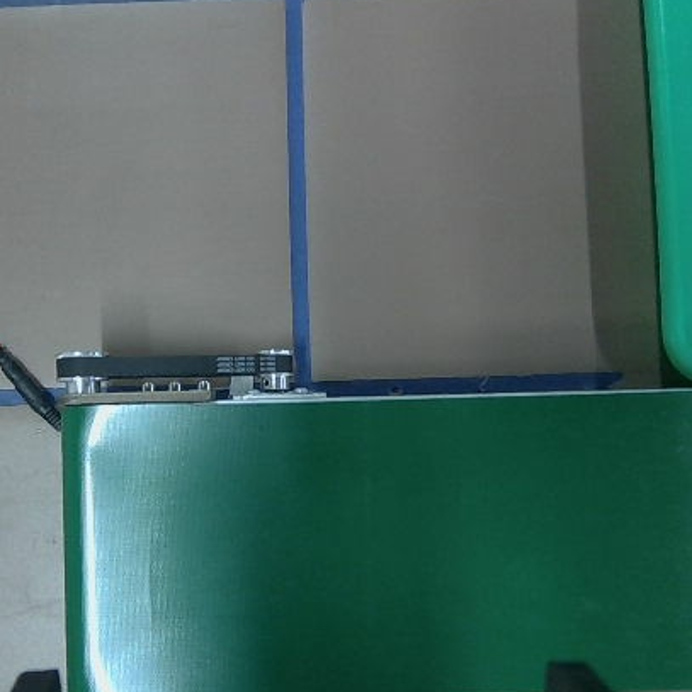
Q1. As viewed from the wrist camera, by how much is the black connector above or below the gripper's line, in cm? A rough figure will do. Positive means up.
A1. 4

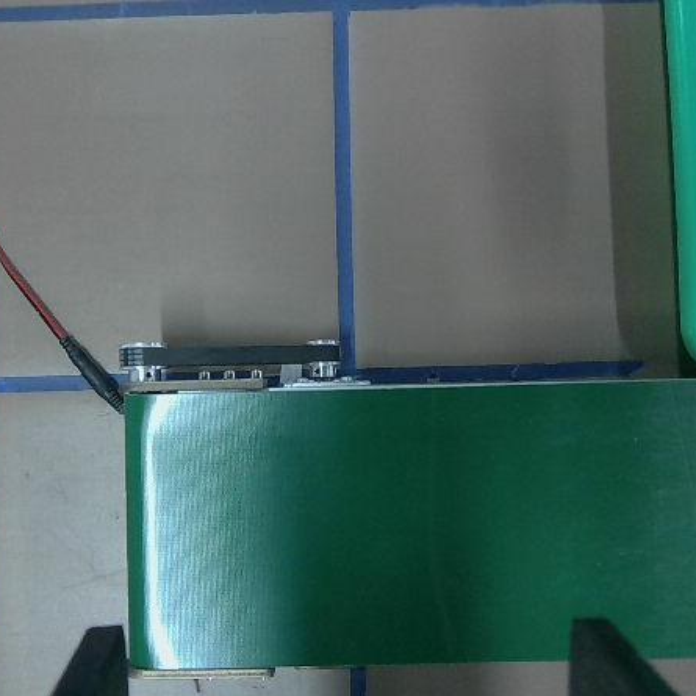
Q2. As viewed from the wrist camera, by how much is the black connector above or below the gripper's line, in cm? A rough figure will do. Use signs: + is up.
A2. 2

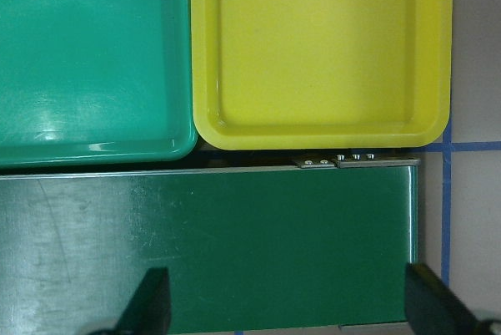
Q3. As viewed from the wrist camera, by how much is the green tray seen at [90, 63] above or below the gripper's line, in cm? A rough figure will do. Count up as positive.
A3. 10

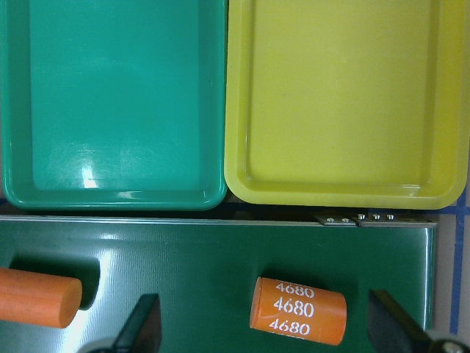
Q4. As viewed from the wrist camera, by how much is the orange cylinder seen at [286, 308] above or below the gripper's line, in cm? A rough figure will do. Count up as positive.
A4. -8

